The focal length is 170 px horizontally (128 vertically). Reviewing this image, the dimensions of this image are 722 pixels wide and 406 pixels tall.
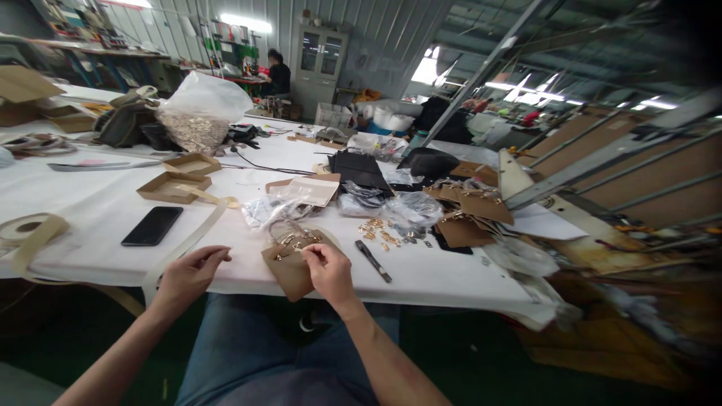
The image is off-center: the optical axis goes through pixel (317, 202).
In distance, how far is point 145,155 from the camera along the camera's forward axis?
774 mm

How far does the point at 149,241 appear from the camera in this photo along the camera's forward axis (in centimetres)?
46.9

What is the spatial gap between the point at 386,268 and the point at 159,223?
0.680m

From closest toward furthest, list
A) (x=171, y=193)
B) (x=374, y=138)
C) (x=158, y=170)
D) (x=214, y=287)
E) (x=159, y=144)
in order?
(x=214, y=287) < (x=171, y=193) < (x=158, y=170) < (x=159, y=144) < (x=374, y=138)

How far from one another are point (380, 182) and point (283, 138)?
2.548ft

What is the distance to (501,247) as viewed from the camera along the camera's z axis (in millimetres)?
631

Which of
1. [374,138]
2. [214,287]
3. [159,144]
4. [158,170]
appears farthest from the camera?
[374,138]

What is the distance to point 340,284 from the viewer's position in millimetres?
311

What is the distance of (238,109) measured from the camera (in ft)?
2.730

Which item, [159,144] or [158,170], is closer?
[158,170]

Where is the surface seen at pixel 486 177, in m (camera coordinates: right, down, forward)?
(1.198, -0.235, 1.242)

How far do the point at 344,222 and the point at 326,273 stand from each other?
0.309 meters

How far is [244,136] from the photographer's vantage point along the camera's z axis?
3.514 feet

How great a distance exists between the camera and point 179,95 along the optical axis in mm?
741

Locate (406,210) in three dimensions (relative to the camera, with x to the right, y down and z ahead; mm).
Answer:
(313, 40, 626)

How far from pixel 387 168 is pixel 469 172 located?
616mm

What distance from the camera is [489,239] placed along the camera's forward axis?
26.07 inches

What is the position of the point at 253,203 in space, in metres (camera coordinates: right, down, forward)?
(-0.215, 0.004, 0.573)

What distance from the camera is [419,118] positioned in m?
3.371

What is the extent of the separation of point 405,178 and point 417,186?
95 millimetres

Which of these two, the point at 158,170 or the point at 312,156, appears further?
the point at 312,156

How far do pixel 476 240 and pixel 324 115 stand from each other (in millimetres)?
2908

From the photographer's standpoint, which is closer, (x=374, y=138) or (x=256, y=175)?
(x=256, y=175)
